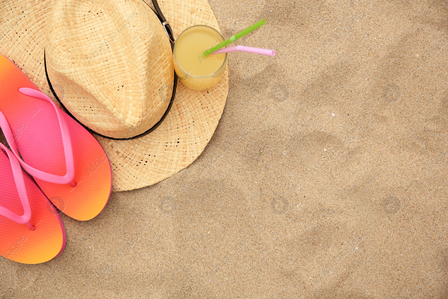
Operator: Is the breadth of the glass of juice @ (x=195, y=59) smaller than 0.2 meters?
Robot: yep
Operator: Estimate depth: the glass of juice @ (x=195, y=59). Give it in metres. Just the number.
Robot: 0.486
Operator: Judging by the image, how wide do you think the green drinking straw @ (x=235, y=37) is? Give it in metres. Just the number.
Robot: 0.007
